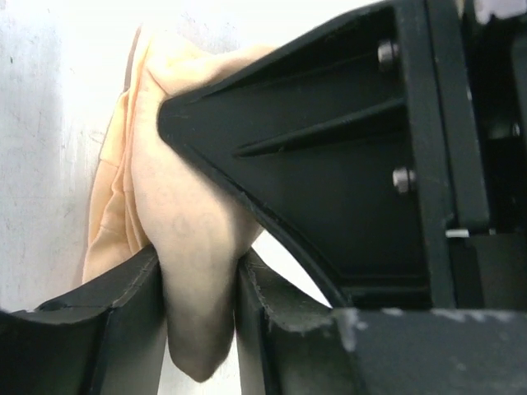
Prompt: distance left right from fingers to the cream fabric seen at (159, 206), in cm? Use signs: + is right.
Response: -1.2

